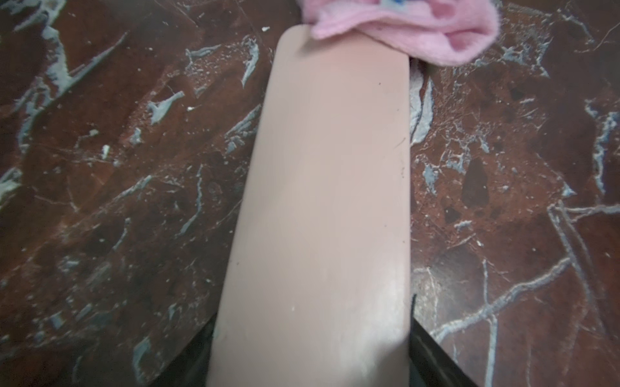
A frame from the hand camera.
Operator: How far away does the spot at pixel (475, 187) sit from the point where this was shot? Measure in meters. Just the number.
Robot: 0.122
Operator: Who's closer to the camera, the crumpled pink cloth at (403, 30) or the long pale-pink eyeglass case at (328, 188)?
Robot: long pale-pink eyeglass case
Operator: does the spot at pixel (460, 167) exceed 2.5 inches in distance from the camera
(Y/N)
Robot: Y
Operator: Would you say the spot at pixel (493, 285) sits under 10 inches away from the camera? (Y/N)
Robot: Y
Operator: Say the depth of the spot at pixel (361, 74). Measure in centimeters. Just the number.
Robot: 10.1
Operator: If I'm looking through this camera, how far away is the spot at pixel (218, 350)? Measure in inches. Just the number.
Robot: 2.7
